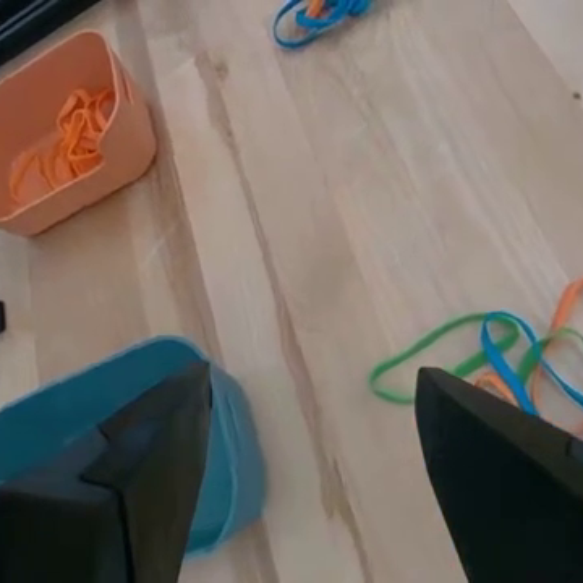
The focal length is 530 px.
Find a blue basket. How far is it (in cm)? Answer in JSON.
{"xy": [34, 426], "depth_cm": 30.5}
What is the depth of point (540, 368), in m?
0.24
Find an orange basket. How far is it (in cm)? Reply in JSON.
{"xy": [2, 128], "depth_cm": 41.3}
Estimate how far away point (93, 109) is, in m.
0.40
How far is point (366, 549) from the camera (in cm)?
25.3
